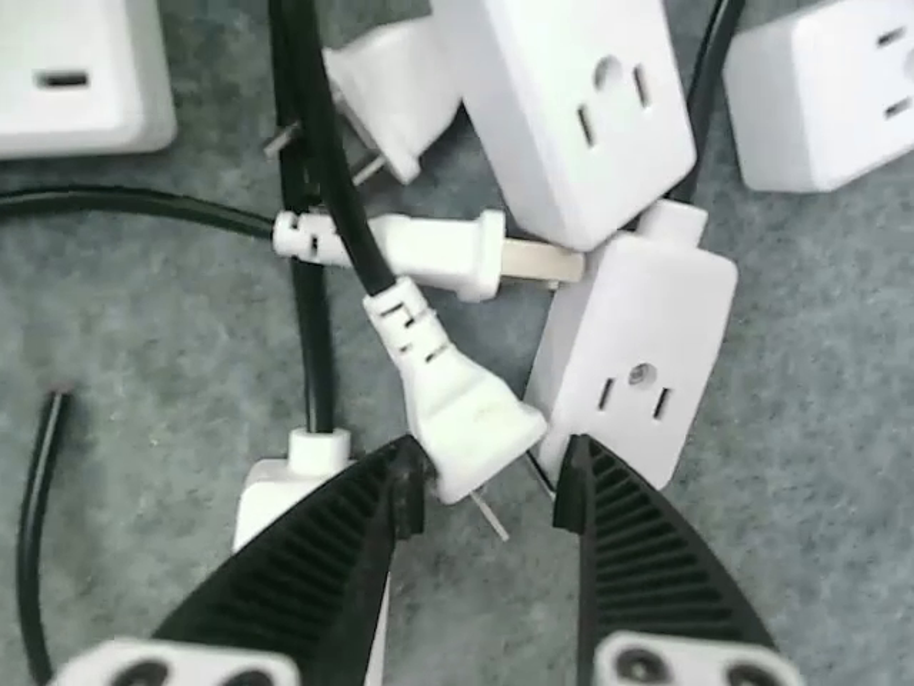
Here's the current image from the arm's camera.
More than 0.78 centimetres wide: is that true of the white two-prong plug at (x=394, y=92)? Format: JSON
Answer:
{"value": true}
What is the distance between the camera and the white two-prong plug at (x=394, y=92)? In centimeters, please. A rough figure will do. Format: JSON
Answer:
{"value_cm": 10}
